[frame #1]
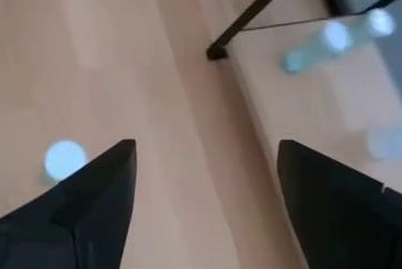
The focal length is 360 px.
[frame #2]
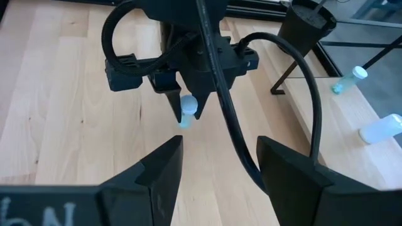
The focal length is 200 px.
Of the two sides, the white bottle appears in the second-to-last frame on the right.
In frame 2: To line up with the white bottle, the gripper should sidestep right.
